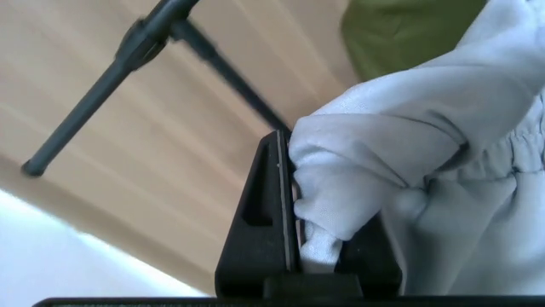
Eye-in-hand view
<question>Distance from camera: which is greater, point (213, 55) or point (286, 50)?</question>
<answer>Point (286, 50).</answer>
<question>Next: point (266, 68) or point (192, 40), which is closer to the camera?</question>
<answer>Point (192, 40).</answer>
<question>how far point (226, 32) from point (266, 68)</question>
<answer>Approximately 4.4 inches.</answer>
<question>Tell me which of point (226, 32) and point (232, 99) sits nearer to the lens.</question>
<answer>Point (226, 32).</answer>
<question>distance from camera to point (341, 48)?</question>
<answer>Approximately 23.3 inches.</answer>
